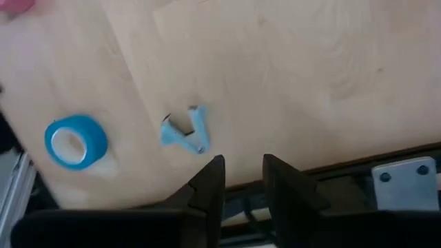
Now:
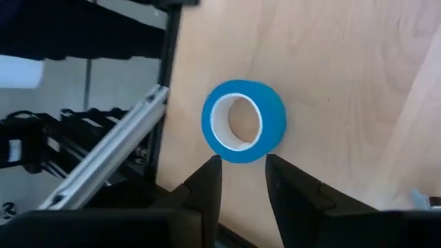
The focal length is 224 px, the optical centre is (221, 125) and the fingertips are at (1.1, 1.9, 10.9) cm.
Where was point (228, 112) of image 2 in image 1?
[67, 139]
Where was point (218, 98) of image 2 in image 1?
[50, 138]
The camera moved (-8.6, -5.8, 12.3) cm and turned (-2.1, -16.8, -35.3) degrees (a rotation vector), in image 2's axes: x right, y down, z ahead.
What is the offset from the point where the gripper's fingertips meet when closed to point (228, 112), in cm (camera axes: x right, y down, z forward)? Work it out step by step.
Match in image 1: (67, 139)
Lens distortion: small
Without the rotation = (67, 139) rotated by (2.1, 16.8, 35.3) degrees = (165, 68)
Disparity in x = 165 - 228 = -63 px
Pixels from centre = 165 - 221 = -56 px
Depth = (focal length * move right - pixels from centre * move ahead) / disparity = (224 * (-8.6) - (-56) * 12.3) / (-63) = (-1926.4 - (-688.8)) / (-63) = -1237.6 / (-63) = 19.6 cm
Right of the camera = (x - centre x) * depth / focal length = (228 - 221) * 19.6 / 224 = 0.6 cm
Down from the camera = (y - centre y) * depth / focal length = (112 - 125) * 19.6 / 224 = -1.1 cm
From the fingertips = (right, down, depth) - fingertips = (0.6, -1.1, 19.6) - (1.1, 1.9, 10.9) = (-0.5, -3.0, 8.7) cm
Would the fingertips close on that exact spot? no
